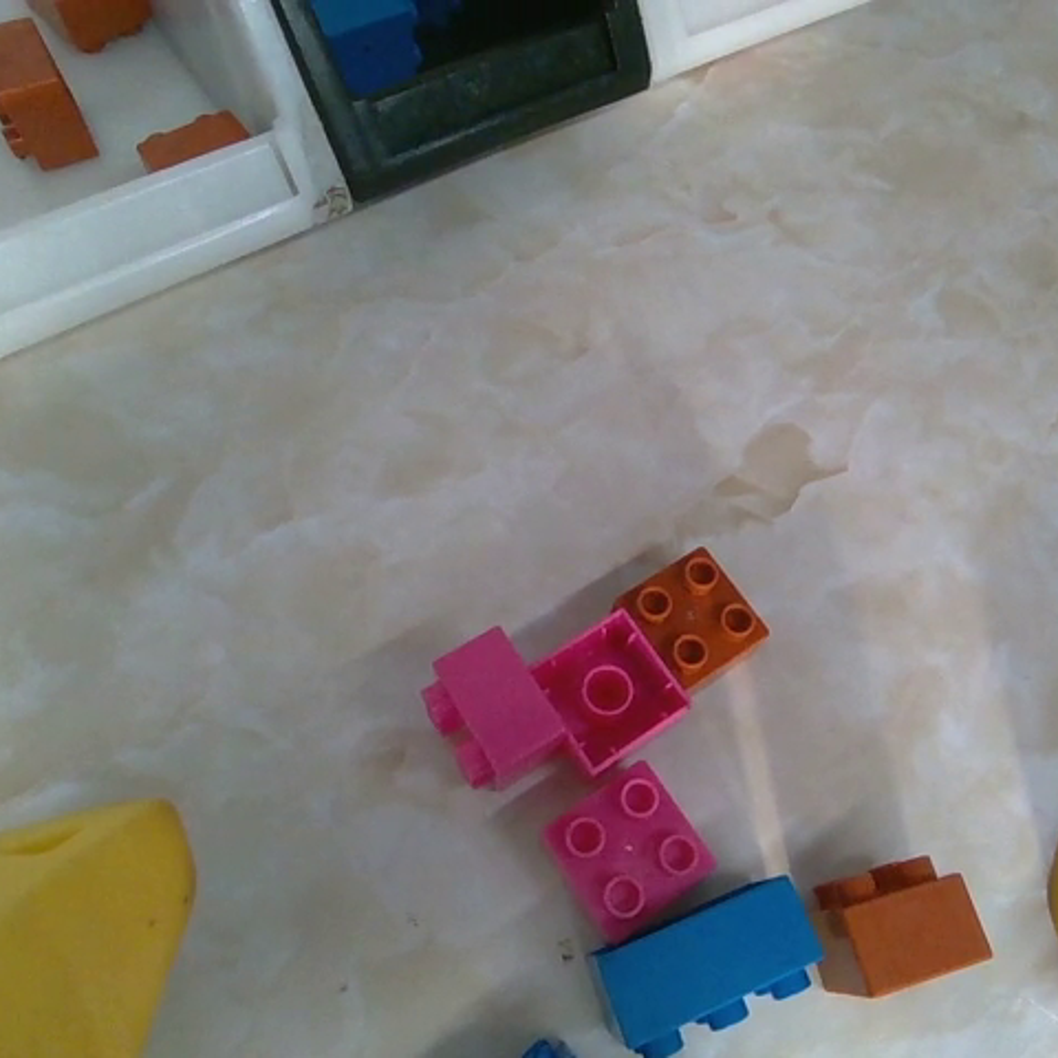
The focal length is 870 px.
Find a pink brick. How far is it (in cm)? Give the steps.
Location: (631, 854)
Edges: (574, 891), (681, 814)
Span in the image = √((681 - 574)² + (891 - 814)²) = 132 px
Physical span ≈ 3.2 cm
Depth = focal length · physical span / span in the image = 870 · 3.2 / 132 = 21.1 cm
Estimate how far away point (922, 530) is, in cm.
27.9
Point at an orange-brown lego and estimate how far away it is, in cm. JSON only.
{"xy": [23, 89], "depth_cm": 27.1}
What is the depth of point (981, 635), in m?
0.27
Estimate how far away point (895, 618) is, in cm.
26.4
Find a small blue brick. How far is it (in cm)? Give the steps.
Location: (743, 946)
Edges: (614, 1012), (809, 926)
Span in the image = √((809 - 614)² + (1012 - 926)²) = 213 px
Physical span ≈ 4.7 cm
Depth = focal length · physical span / span in the image = 870 · 4.7 / 213 = 19.2 cm
